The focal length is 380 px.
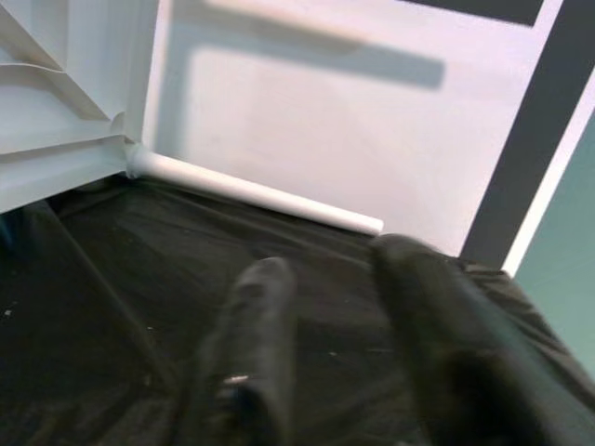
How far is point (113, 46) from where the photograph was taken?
40.6cm

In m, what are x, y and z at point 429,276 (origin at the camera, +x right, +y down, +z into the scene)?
(0.025, 0.011, 0.072)

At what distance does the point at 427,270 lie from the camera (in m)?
0.07

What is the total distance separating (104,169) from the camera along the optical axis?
48.1 cm

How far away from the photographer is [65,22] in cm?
32.2

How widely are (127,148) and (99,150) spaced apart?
2.19 inches

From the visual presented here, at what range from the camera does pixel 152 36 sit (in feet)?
1.53

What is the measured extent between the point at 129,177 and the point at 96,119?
0.359 ft

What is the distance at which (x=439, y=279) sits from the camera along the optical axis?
71 mm

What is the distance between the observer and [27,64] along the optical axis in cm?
30.0

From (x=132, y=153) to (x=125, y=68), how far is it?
0.368 ft

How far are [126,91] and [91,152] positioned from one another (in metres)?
0.09

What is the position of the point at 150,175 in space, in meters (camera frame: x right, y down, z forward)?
(-0.201, -0.059, 0.513)

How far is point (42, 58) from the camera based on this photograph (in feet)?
1.05

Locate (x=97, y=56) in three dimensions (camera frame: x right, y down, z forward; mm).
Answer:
(-206, -167, 385)

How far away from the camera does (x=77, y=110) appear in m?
0.39
